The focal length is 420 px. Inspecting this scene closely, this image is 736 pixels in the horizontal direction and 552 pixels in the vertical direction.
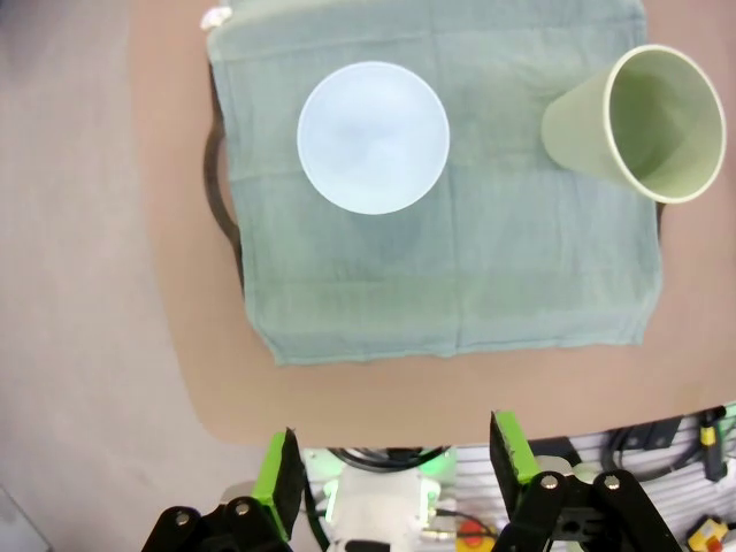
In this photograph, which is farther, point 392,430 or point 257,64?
point 392,430

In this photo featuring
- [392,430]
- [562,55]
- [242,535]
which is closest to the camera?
[242,535]

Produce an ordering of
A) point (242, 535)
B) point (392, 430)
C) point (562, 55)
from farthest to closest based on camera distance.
point (392, 430), point (562, 55), point (242, 535)

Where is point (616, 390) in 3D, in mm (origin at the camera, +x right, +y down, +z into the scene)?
(307, 127, 427)

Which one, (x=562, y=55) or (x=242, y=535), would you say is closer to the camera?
(x=242, y=535)

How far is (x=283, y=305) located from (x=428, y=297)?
0.425ft

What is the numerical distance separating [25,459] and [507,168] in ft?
7.605

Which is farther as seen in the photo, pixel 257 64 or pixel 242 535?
pixel 257 64

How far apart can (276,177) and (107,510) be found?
6.512 feet

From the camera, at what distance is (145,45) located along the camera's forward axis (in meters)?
0.312

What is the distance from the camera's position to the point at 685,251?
0.367m

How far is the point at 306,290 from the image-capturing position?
1.208 ft

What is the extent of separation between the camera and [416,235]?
0.358 metres

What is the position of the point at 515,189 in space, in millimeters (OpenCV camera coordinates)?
(134, -83, 339)

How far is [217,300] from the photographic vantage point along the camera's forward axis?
39.0 cm

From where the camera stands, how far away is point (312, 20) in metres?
0.295

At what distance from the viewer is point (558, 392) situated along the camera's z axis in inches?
16.74

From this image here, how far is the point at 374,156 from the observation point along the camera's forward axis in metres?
0.306

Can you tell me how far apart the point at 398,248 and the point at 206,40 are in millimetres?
257

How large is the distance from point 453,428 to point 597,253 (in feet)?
0.789

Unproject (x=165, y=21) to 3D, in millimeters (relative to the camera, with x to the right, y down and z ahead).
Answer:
(-184, -246, 304)

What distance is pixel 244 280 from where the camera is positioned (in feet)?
1.204

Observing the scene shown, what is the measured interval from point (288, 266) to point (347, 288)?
2.22 inches
